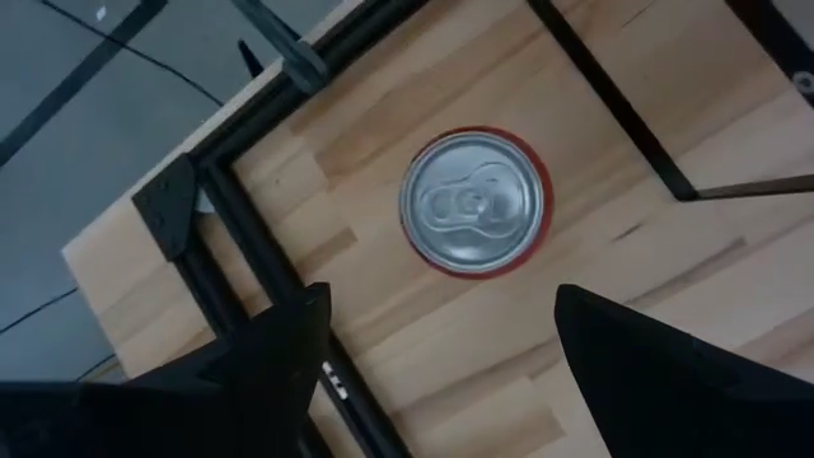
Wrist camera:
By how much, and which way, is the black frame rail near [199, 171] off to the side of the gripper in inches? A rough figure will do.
My estimate is 7 inches to the left.

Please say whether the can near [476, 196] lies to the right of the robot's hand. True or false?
True.

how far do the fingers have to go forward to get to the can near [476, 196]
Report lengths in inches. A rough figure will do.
Looks like 2 inches.

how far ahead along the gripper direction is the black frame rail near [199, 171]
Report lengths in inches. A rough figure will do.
The black frame rail near [199, 171] is 8 inches ahead.

